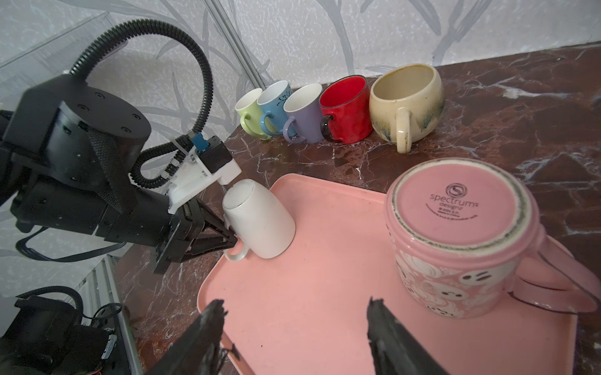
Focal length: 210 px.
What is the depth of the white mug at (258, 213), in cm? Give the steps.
Actual span ~ 11.1 cm
Edges: (256, 181), (262, 258)
Span in pixels = sqrt((262 - 256)**2 + (258 - 181)**2) = 77 px
Depth = focal length * actual span / span in pixels = 210 * 11.1 / 77 = 30.3 cm
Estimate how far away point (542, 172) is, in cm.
23.7
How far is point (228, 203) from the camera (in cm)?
29.5
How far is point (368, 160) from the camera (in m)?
0.368
